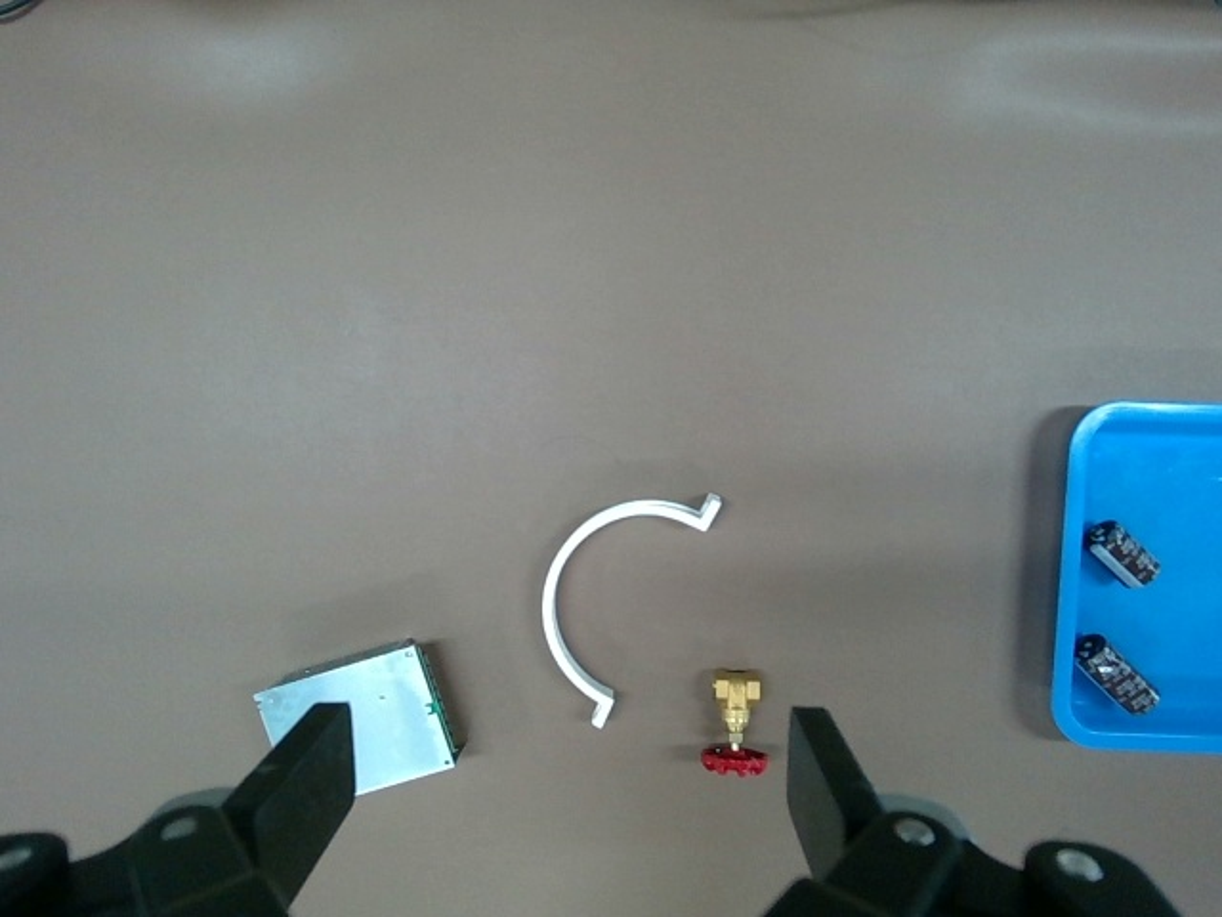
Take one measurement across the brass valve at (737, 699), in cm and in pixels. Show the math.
Real size ≈ 5.8 cm
Edge pixels: (737, 671), (737, 749)
Size in pixels = 749 − 671 = 78 px
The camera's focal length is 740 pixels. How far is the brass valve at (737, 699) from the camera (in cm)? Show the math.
Distance from the camera = focal length × real size ÷ size in pixels = 740 × 5.8 ÷ 78 = 55.0 cm
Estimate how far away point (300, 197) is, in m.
0.57
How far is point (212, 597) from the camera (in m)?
0.59
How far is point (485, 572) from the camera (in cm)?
58.4
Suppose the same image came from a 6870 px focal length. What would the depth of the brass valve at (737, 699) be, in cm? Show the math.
Distance from the camera = focal length × real size ÷ size in pixels = 6870 × 5.8 ÷ 78 = 510.8 cm
